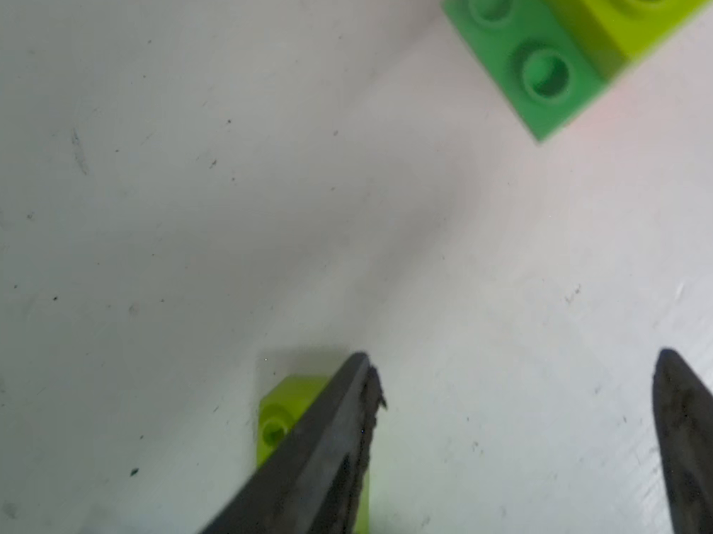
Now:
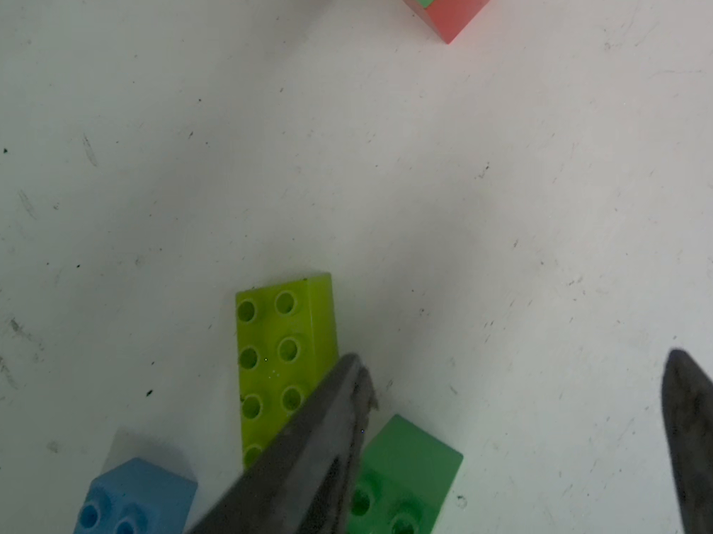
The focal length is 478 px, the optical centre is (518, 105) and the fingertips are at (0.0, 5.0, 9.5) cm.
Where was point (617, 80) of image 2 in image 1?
out of view
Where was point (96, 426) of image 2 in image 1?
[66, 498]
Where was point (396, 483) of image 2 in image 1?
out of view
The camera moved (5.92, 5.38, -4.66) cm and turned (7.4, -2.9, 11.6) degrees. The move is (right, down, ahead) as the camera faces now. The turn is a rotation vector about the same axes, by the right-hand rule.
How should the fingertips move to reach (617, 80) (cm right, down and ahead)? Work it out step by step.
Same point in image 1: out of view, so can't triangulate
Depth ≈ 21.4 cm
Right of the camera = (x - centre x) × depth / focal length = (617 - 518) × 21.4 / 478 = 4.4 cm
Down from the camera = (y - centre y) × depth / focal length = (80 - 105) × 21.4 / 478 = -1.1 cm
Offset = (right, down, depth) - fingertips = (4.4, -1.1, 21.4) - (0.0, 5.0, 9.5) = (4.4, -6.1, 11.9) cm
Between the fingers? no
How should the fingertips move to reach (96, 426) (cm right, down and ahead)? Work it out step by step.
Same point in image 1: (66, 498)
Lens distortion: small
With the camera's turn undone = (66, 498) rotated by (-7.4, 2.9, -11.6) degrees = (153, 686)
Parallax in y = 686 - 426 = 260 px
Pixels from centre = 686 - 105 = 581 px
Depth = (focal length × move down - pixels from centre × move ahead) / parallax = (478 × 5.38 - 581 × (-4.66)) / 260 = (2571.64 - (-2707.46)) / 260 = 5279.1 / 260 = 20.3 cm
Right of the camera ≈ -17.9 cm
Down from the camera ≈ 12.9 cm
Offset = (right, down, depth) - fingertips = (-17.9, 12.9, 20.3) - (0.0, 5.0, 9.5) = (-17.9, 7.9, 10.8) cm
Between the fingers? no
